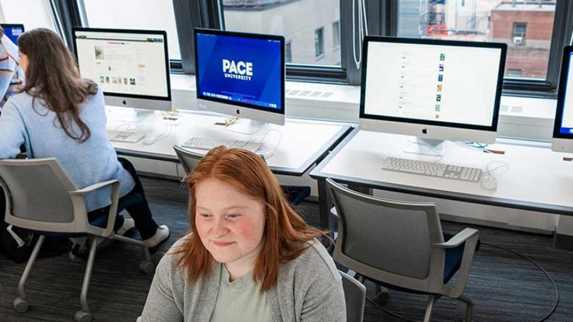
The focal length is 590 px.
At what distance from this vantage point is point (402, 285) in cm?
221

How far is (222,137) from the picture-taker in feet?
10.4

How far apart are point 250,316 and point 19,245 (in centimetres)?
249

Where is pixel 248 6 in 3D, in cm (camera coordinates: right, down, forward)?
(-26, -107, 415)

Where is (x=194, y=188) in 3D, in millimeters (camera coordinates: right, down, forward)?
(-209, 64, 1353)

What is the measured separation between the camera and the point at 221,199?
1301 millimetres

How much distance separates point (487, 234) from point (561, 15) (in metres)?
1.31

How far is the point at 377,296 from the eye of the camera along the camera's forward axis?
2823 mm

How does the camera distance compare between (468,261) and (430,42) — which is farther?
(430,42)

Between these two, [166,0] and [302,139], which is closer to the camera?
[302,139]

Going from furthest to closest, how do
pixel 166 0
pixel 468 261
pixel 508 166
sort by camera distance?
pixel 166 0 > pixel 508 166 > pixel 468 261

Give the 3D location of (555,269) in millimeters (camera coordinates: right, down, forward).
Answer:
(1417, 573, 2974)

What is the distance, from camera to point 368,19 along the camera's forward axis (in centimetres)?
370

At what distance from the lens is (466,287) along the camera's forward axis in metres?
2.87

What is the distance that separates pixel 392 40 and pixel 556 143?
0.86m

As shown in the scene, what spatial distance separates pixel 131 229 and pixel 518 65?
252 centimetres

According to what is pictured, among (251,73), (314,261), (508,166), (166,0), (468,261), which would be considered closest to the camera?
(314,261)

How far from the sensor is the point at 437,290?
2155 mm

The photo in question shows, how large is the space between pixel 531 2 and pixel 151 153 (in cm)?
226

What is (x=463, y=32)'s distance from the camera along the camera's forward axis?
3.49 meters

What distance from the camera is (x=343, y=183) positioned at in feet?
8.63

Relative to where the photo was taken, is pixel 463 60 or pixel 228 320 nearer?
pixel 228 320

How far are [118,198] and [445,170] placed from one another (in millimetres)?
1534
